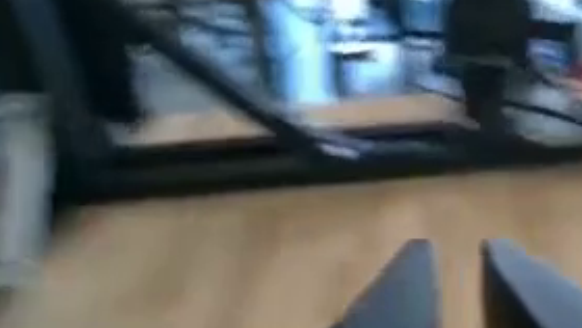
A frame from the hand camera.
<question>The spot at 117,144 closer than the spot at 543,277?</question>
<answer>no</answer>
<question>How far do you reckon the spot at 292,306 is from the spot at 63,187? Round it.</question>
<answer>~0.26 meters</answer>
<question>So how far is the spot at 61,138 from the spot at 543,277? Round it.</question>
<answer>~0.55 meters</answer>
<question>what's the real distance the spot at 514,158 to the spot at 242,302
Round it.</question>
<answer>~0.25 meters</answer>
